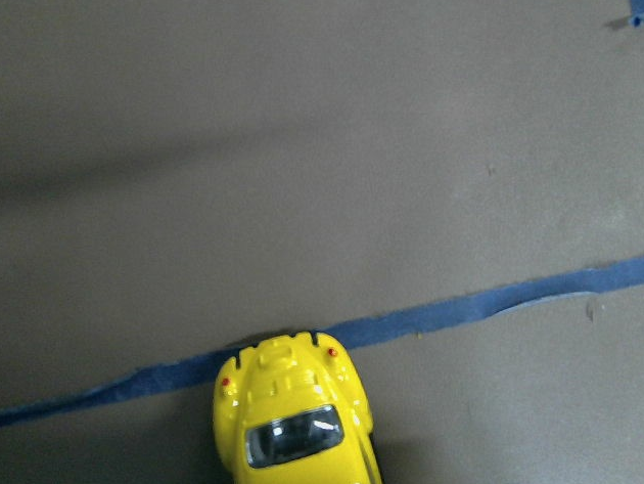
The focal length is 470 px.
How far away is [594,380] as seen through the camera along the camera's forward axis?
0.172m

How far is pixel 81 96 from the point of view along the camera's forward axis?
0.150m

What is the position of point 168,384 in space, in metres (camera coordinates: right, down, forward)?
(-0.051, 0.047, 0.158)

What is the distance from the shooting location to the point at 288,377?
0.135m

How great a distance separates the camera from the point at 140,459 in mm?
158

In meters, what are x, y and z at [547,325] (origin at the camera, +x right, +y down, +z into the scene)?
(0.080, 0.030, 0.169)

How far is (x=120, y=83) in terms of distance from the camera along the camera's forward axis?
0.494ft

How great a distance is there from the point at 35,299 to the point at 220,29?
0.346 ft

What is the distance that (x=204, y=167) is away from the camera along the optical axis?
0.155m

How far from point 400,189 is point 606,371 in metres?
0.102

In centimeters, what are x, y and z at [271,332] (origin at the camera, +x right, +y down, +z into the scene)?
(-1.7, 3.0, 16.0)

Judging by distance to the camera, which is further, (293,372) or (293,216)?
(293,216)

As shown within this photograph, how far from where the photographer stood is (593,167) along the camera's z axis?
0.167 m

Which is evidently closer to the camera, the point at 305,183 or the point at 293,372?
the point at 293,372

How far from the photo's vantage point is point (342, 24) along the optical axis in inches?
6.13

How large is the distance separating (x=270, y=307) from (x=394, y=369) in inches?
1.90

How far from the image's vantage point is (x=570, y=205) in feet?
0.547

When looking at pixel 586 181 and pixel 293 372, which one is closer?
pixel 293 372

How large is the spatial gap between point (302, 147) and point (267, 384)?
76 mm

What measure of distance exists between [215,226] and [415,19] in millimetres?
96

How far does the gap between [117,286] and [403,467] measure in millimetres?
116
